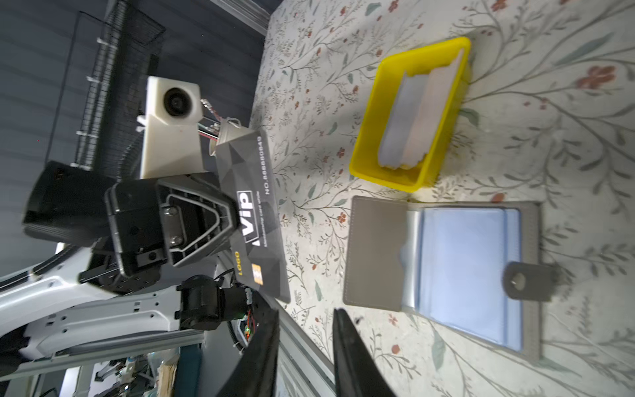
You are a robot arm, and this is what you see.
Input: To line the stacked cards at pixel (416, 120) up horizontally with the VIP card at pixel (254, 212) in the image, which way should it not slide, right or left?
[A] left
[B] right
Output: B
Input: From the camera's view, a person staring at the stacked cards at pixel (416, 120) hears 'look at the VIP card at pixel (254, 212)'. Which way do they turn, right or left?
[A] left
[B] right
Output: A
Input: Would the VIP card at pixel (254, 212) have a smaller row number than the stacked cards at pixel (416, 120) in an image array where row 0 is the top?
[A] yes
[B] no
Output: B
